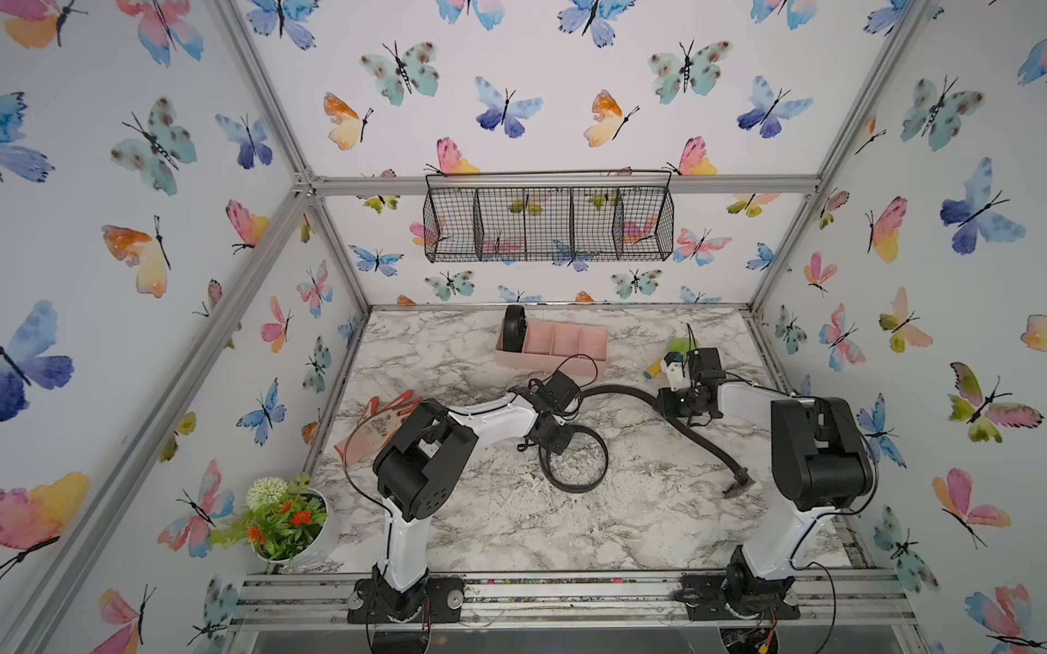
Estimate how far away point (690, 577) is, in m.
0.772
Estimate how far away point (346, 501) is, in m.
0.875
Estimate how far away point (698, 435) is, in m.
0.940
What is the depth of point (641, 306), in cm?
127.8
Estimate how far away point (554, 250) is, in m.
1.118
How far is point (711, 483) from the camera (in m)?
0.895
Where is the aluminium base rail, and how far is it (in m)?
(623, 598), 0.766 m
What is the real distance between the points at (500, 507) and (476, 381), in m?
0.336
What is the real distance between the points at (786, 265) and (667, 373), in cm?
50.4
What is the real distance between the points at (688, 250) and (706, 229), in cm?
7.6
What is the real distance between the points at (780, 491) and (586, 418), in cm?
50.0
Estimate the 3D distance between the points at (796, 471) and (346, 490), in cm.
84.5
